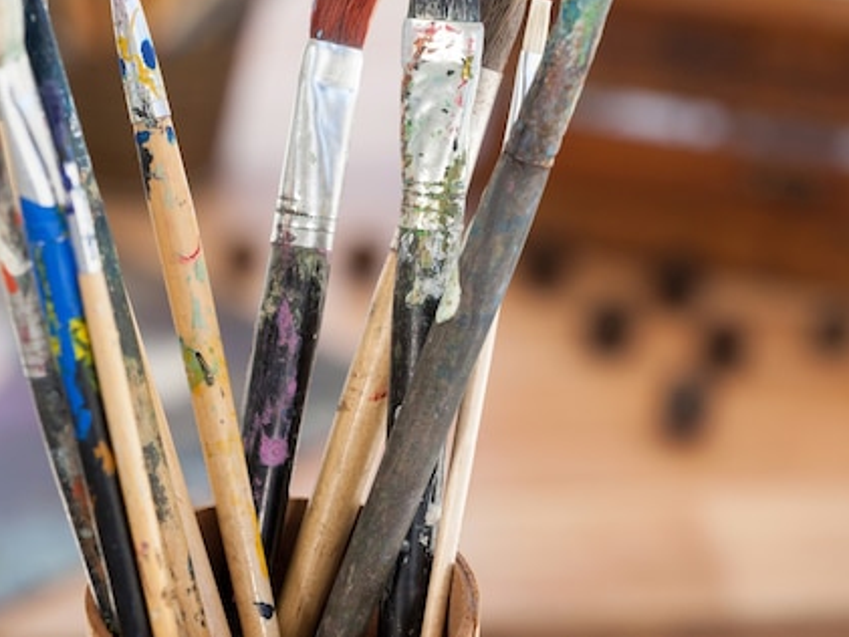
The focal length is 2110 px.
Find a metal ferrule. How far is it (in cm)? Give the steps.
Pixel: (436, 119)
Edges: (428, 228), (444, 21)
Apparent size = √((444 - 428)² + (228 - 21)²) = 208 px
True size ≈ 4.7 cm
Depth = focal length × true size / apparent size = 2110 × 4.7 / 208 = 47.7 cm
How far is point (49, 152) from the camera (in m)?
0.447
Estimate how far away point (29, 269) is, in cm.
45.8
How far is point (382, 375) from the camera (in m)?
0.504
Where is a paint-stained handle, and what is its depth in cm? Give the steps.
Pixel: (283, 379)
Edges: (267, 553), (299, 246)
Apparent size = √((299 - 267)² + (553 - 246)²) = 309 px
True size ≈ 7.5 cm
Depth = focal length × true size / apparent size = 2110 × 7.5 / 309 = 51.2 cm
